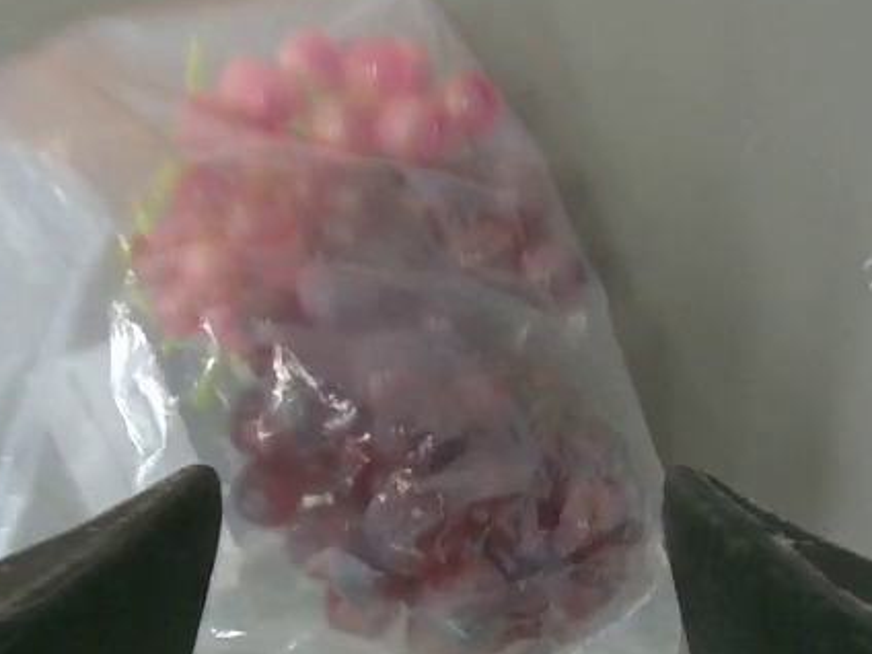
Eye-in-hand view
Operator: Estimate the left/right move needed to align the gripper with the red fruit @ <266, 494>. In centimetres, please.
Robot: left by 4.1 centimetres
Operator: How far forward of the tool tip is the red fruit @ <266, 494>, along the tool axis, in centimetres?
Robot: about 1.7 centimetres
